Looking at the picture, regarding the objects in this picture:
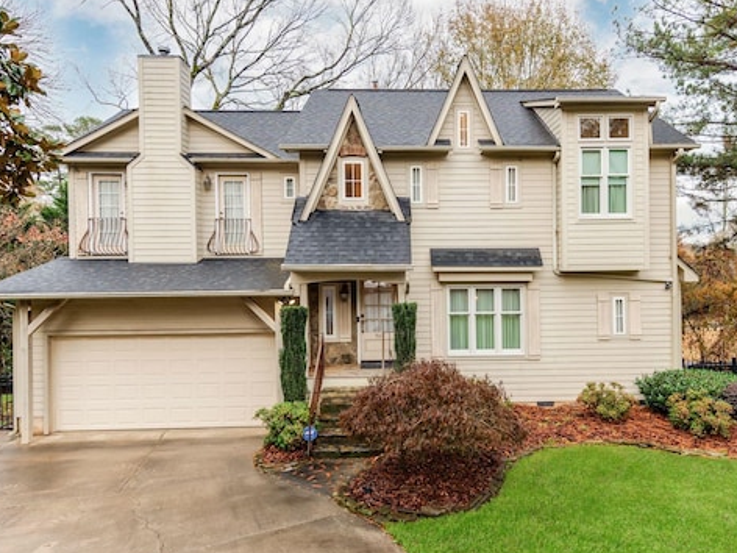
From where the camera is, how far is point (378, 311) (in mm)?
11718

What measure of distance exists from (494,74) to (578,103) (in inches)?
500

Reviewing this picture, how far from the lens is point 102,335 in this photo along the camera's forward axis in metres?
10.6

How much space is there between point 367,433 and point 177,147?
28.1 ft

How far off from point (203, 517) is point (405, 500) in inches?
112

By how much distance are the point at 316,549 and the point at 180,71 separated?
11.2 meters

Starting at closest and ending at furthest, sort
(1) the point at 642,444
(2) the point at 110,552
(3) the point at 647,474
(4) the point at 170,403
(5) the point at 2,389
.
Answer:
(2) the point at 110,552, (3) the point at 647,474, (1) the point at 642,444, (4) the point at 170,403, (5) the point at 2,389

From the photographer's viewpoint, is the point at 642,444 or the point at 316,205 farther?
the point at 316,205

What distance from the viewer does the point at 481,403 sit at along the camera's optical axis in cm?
684

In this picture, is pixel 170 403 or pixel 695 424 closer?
pixel 695 424

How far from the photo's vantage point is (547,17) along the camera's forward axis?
69.1 feet

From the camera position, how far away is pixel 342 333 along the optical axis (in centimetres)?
1184

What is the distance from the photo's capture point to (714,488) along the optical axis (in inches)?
256

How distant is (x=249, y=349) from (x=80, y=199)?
227 inches

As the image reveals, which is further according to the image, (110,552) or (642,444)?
(642,444)

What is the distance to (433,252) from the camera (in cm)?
1112

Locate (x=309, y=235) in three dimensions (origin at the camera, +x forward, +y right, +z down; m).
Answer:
(10.58, -1.34, -0.97)

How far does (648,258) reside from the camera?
10763 mm

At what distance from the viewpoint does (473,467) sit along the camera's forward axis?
7190 mm

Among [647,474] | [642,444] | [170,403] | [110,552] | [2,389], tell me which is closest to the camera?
[110,552]

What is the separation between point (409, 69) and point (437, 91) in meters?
10.3

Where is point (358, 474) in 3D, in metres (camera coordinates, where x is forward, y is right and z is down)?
(7.61, -0.16, 3.28)

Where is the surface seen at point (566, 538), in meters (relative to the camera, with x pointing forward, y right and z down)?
(5.41, 2.36, 3.12)
